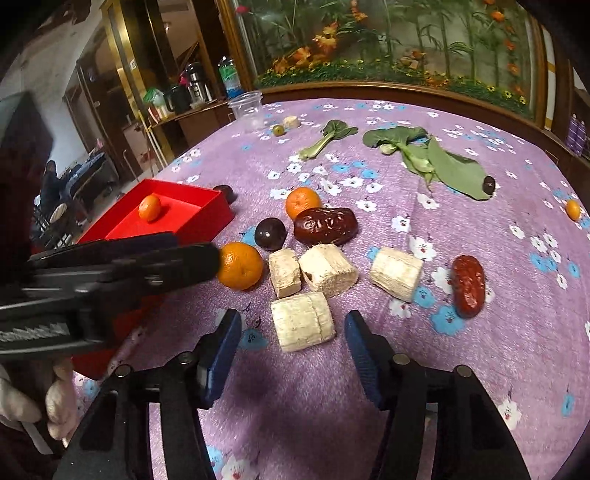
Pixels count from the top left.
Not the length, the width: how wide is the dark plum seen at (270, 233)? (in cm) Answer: 2.7cm
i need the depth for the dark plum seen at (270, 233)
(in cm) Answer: 18.4cm
